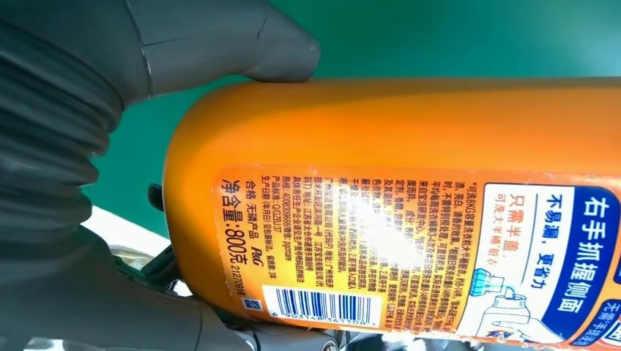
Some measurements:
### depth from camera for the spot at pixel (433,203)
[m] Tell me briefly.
Close to 0.08 m.

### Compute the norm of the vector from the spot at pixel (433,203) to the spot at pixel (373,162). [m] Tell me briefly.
Around 0.02 m.

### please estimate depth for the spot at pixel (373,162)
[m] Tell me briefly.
It's 0.08 m away.

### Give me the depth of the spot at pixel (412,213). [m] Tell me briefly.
Looks like 0.08 m.

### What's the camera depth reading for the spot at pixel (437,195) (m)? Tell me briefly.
About 0.08 m.

